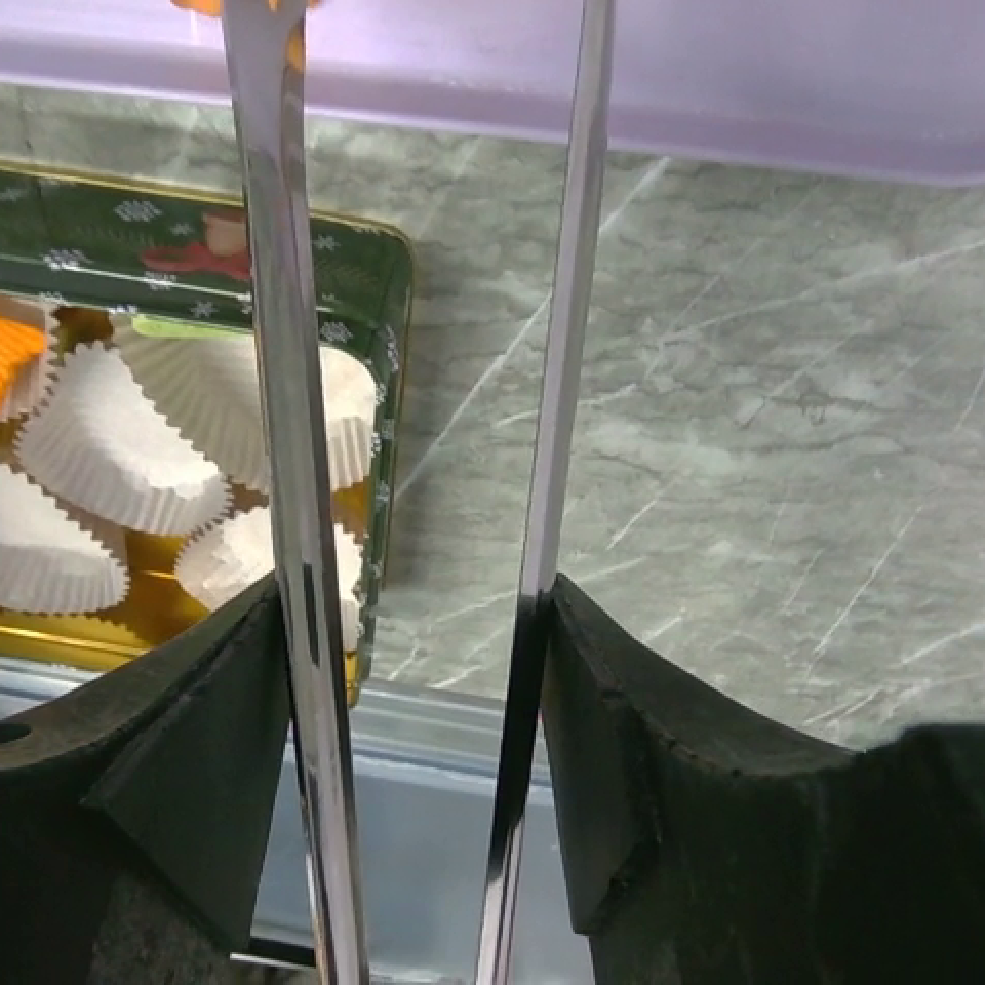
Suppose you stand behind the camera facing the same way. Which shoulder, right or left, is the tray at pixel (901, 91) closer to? right
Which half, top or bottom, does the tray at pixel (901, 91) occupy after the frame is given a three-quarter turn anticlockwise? bottom
